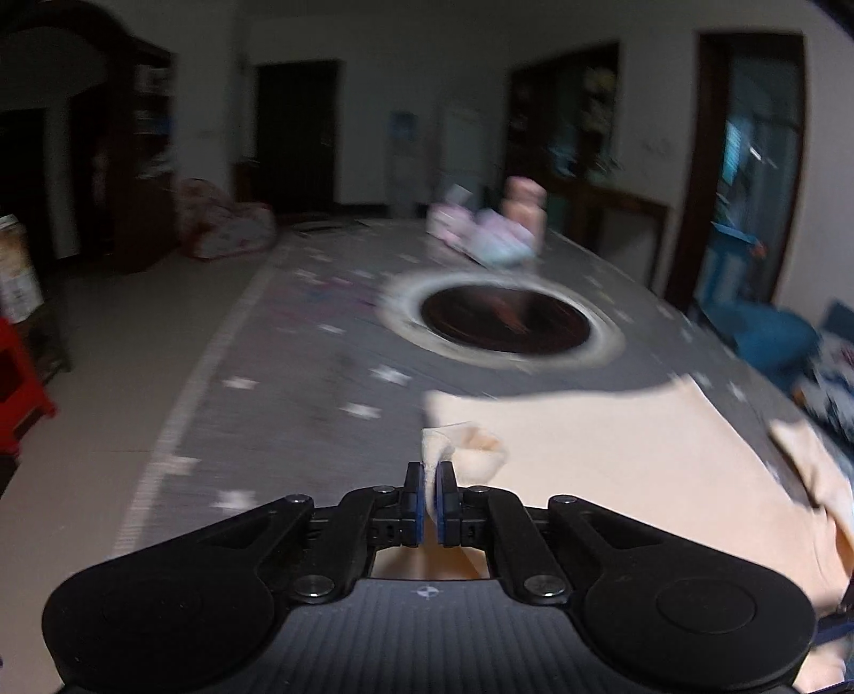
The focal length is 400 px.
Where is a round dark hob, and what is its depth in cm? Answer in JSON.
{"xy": [499, 319], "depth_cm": 49.1}
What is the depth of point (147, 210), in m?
2.655
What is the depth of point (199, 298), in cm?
217.3
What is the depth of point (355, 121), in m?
3.860
